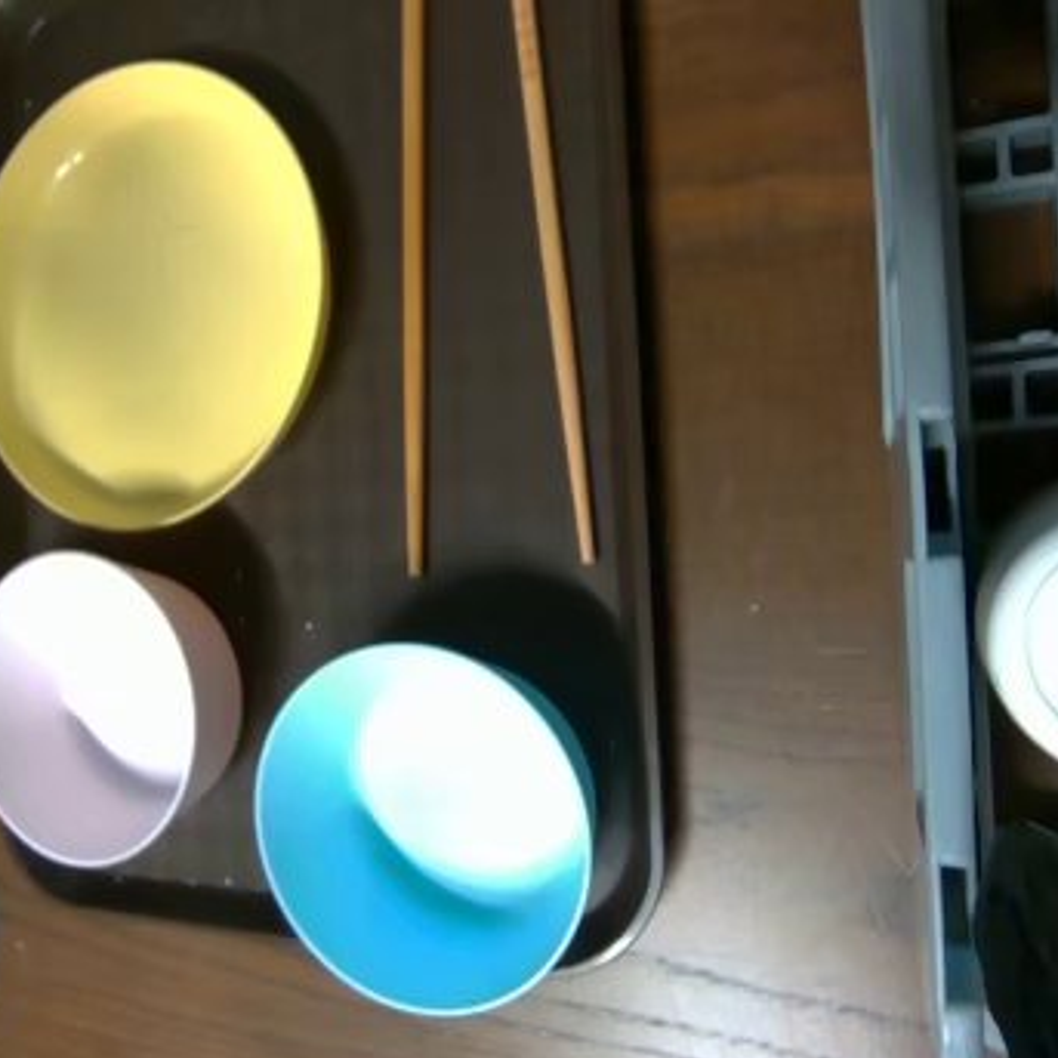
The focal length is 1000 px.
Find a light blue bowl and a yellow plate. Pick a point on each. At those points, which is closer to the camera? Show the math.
Light blue bowl: at (442, 942), depth ~ 34.9 cm
Yellow plate: at (146, 303), depth ~ 41.2 cm
Comparison: 34.9 < 41.2
Closer: light blue bowl
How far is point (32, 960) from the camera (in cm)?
45.4
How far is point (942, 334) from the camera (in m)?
0.208
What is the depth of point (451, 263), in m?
0.356
